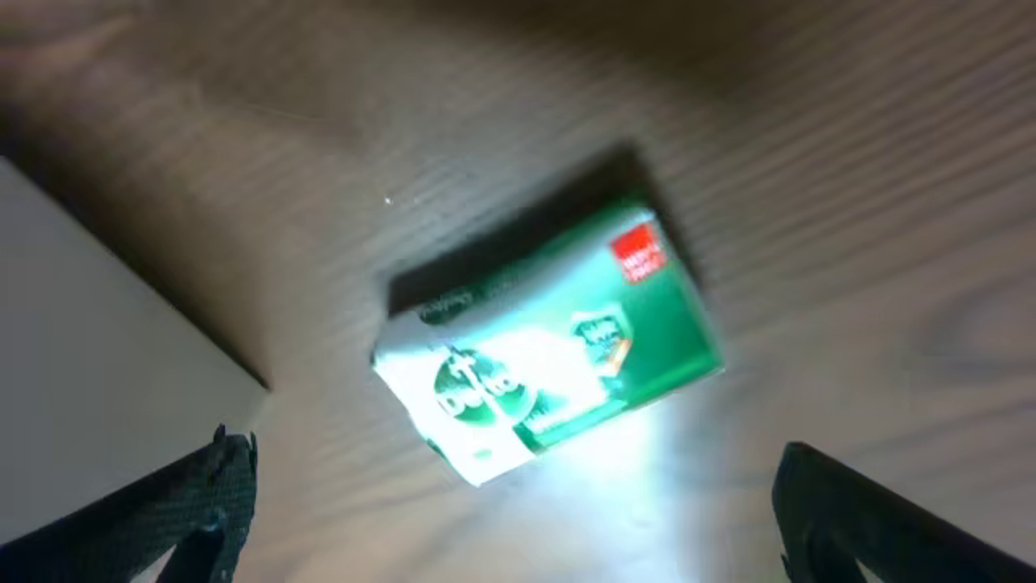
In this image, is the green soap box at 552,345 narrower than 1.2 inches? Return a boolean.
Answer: False
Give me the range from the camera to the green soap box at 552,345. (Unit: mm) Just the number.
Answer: 139
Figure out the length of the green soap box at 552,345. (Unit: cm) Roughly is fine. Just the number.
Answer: 9
